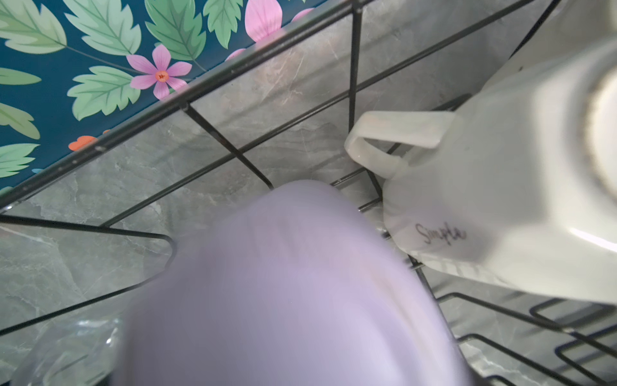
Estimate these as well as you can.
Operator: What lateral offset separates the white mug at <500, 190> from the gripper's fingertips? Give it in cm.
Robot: Right: 5.4 cm
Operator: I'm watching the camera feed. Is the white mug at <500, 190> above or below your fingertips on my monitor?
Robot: Above
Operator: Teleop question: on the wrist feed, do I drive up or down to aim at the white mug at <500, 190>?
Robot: Up
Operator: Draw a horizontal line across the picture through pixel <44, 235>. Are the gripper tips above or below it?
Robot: Below
